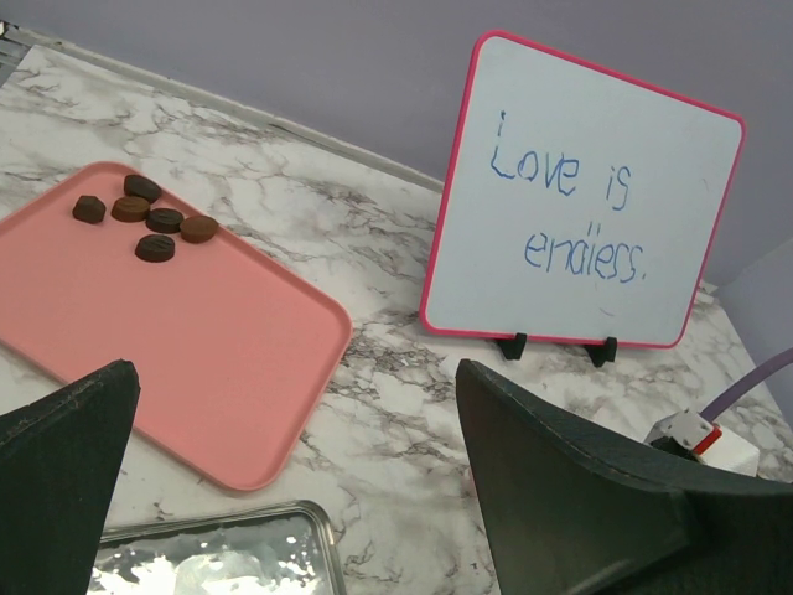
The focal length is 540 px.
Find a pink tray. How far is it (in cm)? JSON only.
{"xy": [229, 334], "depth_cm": 48.3}
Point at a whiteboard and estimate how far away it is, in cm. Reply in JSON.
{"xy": [595, 158], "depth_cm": 58.3}
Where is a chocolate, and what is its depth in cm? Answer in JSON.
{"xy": [87, 211], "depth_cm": 48.4}
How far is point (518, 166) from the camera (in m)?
0.549
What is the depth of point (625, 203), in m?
0.615
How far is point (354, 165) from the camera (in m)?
0.719
